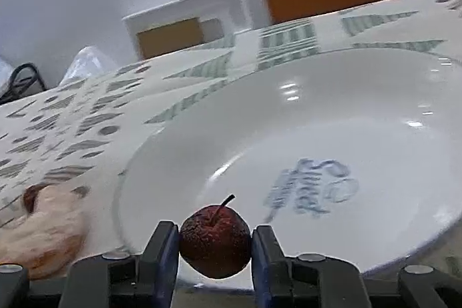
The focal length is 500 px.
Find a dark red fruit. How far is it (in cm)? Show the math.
Position in the image: (213, 245)
Edges: (199, 210), (231, 275)
Span in pixels = sqrt((231 - 199)^2 + (275 - 210)^2) = 72 px
Physical span ≈ 2.0 cm
Depth = focal length * physical span / span in pixels = 500 * 2.0 / 72 = 13.9 cm
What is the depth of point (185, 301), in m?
0.231
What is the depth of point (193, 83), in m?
0.471
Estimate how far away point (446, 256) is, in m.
0.200
